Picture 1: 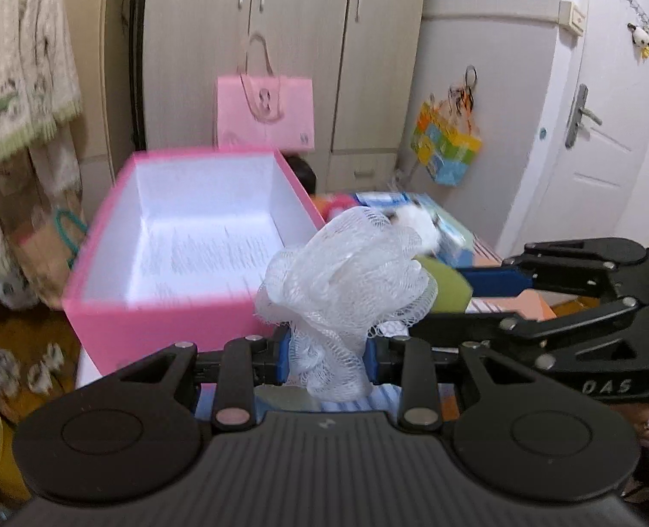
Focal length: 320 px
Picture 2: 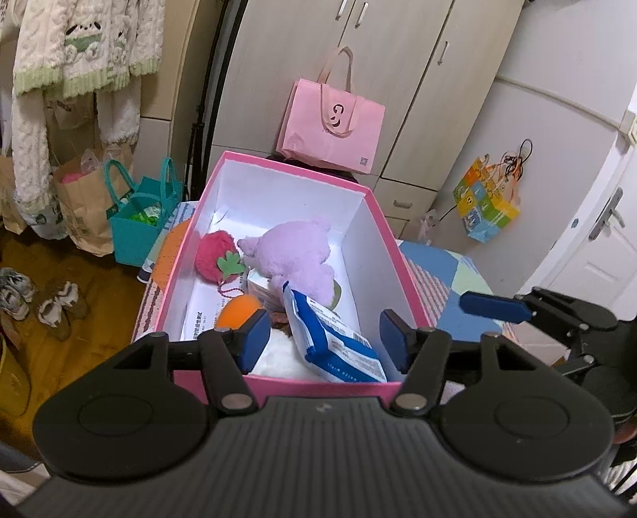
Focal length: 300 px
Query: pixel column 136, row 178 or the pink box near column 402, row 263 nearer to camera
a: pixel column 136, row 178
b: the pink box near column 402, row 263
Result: b
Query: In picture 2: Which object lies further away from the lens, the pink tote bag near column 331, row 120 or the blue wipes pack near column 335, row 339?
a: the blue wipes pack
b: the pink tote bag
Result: b
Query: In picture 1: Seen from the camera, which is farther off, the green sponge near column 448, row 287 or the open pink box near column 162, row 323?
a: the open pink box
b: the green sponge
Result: a
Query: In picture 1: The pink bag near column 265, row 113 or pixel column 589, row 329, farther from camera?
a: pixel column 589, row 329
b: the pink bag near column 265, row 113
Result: b
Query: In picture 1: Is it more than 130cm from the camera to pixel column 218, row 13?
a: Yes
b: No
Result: b
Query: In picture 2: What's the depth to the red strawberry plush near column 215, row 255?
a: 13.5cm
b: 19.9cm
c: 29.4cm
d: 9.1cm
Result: c
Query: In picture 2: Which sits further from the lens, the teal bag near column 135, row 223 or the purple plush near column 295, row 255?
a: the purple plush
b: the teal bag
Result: b
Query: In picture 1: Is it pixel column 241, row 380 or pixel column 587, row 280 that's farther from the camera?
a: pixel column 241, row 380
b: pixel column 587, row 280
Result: b
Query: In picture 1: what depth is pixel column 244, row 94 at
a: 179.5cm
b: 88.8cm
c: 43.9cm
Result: b
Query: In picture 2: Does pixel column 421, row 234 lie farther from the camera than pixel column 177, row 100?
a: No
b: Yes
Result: b
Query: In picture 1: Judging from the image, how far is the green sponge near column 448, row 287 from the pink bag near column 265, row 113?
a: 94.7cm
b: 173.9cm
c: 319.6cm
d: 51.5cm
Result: a
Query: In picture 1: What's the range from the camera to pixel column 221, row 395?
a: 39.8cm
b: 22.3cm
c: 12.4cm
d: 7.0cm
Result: d
